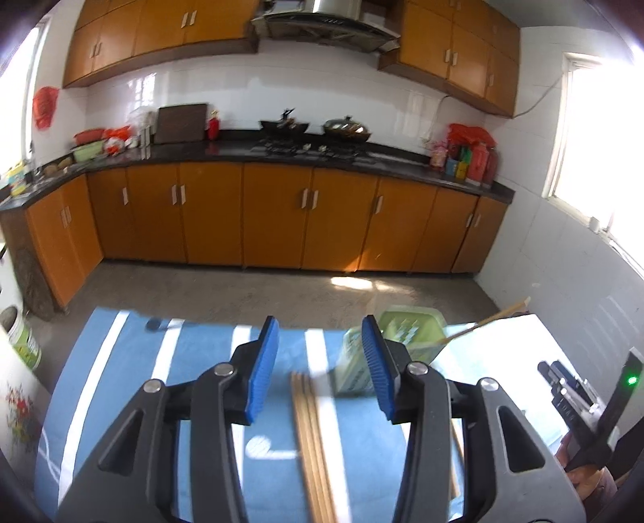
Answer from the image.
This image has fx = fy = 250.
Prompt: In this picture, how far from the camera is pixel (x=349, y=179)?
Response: 1.31 metres

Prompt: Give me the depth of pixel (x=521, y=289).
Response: 1.38 metres

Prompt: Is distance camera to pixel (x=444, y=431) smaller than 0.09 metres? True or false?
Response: true

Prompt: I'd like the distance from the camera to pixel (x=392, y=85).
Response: 1.48 metres

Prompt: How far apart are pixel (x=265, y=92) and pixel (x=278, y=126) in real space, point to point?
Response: 0.50 metres

